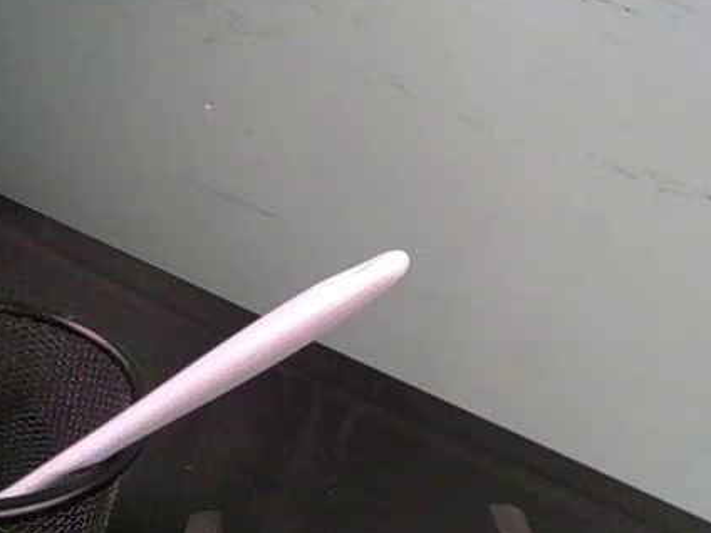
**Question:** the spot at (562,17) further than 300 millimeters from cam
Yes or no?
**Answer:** Yes.

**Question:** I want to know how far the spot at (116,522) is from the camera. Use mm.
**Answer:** Roughly 270 millimeters from the viewpoint.

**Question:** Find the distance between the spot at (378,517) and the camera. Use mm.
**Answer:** I'd say 322 millimeters.

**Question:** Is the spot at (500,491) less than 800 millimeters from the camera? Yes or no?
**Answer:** Yes.

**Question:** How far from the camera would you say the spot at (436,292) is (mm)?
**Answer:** Looks like 755 millimeters.

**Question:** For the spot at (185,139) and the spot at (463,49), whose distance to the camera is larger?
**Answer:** The spot at (185,139), it's more distant.

